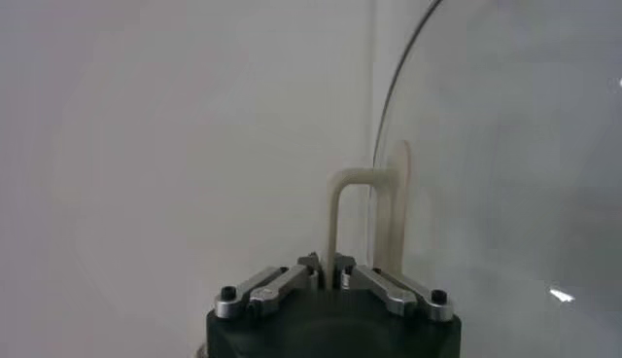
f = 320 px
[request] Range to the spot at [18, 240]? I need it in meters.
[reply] 0.543
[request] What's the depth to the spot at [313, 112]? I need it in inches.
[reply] 21.7
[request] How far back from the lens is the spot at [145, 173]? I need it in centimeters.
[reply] 54.4
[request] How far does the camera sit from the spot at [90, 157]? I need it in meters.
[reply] 0.535
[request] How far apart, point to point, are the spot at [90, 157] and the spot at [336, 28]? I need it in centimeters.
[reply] 46.7
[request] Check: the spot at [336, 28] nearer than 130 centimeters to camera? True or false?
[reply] True
